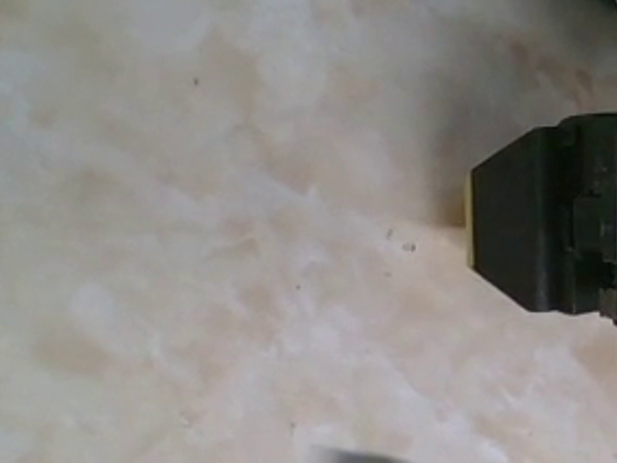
[request] Find out if pixel [576, 396] is farther than 70 centimetres from the camera
[reply] no
[request] For pixel [534, 341] and pixel [182, 186], whose distance to the camera is larger?
[reply] pixel [534, 341]
[request] Tell me how far into the scene pixel [283, 376] sits, measured from the camera. In cm, please.
[reply] roughly 30.1 centimetres
[request] Give me the depth of pixel [569, 184]. In cm, please.
[reply] roughly 27.2 centimetres
[request] How far back from the lens is pixel [346, 359] in cm?
[reply] roughly 31.2 centimetres
[request] Depth reading at pixel [596, 46] in cm?
[reply] roughly 38.1 centimetres
[request] What distance separates pixel [182, 186] from pixel [596, 46] in cm?
[reply] roughly 20.3 centimetres
